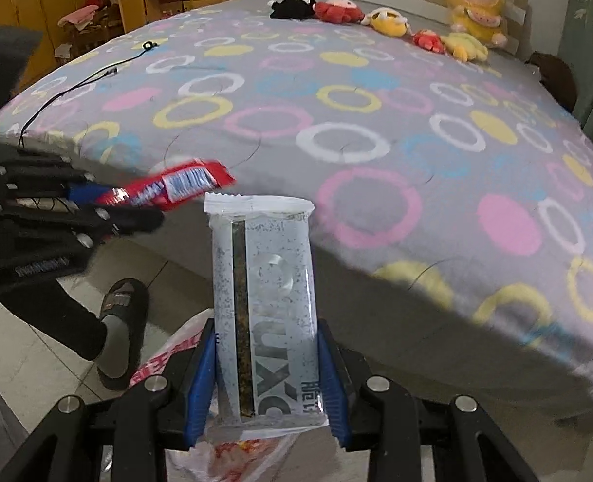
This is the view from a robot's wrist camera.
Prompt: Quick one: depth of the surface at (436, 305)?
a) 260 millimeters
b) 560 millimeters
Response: a)

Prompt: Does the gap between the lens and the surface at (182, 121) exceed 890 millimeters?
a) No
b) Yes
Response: a)

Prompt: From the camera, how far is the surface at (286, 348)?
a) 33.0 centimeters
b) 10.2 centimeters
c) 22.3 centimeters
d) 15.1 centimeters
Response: b)

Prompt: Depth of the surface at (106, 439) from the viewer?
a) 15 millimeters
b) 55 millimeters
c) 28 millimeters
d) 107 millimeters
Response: b)

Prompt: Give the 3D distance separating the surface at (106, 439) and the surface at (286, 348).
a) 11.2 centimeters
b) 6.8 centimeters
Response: b)

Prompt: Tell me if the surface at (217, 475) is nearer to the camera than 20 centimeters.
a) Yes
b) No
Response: b)

